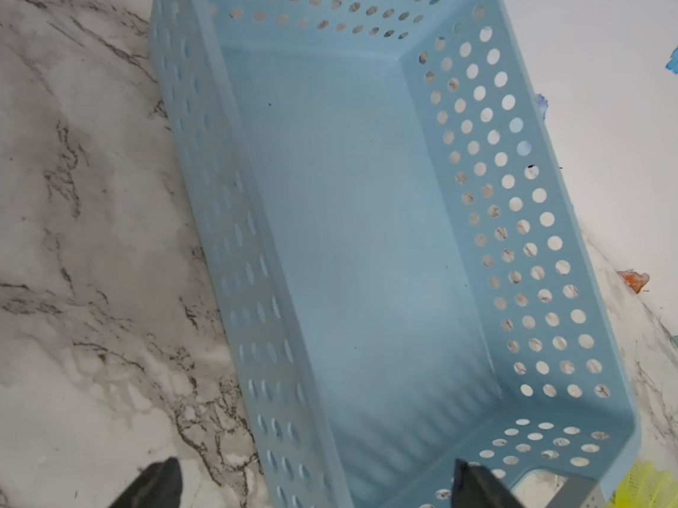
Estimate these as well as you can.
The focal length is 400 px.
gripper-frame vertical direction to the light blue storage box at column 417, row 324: Down
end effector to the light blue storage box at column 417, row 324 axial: 0.16 metres
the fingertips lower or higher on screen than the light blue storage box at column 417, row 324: Lower
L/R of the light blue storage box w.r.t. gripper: Right
